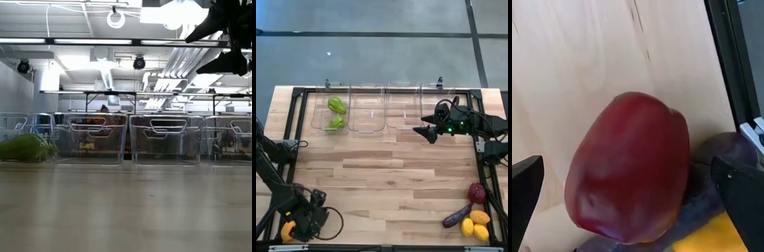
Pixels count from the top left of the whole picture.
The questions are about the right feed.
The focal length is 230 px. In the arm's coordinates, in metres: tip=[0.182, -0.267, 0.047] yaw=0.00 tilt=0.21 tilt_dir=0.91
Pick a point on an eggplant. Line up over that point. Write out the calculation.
Eggplant: at (731, 151)
Spot straight below the gripper: (627, 163)
Offset right in the picture ≈ 0.076 m
Offset up in the picture ≈ -0.004 m
Picture right, in the arm's axes = (cos(yaw), sin(yaw)) = (cos(0.00), sin(0.00)) = (1.000, 0.000)
Picture up, in the arm's axes = (-sin(yaw), cos(yaw)) = (0.000, 1.000)
Move = offset right · picture right + offset up · picture up = 0.076 · (1.000, 0.000) + (-0.004) · (0.000, 1.000) = (0.076, -0.004) m
Target = tip + move = (0.182, -0.267) + (0.076, -0.004) = (0.258, -0.271) m
Distance to move = √(0.076² + (-0.004)²) = 0.076 m
Already lined up (within 0.02 m)? 0.076 ≥ 0.02, so no
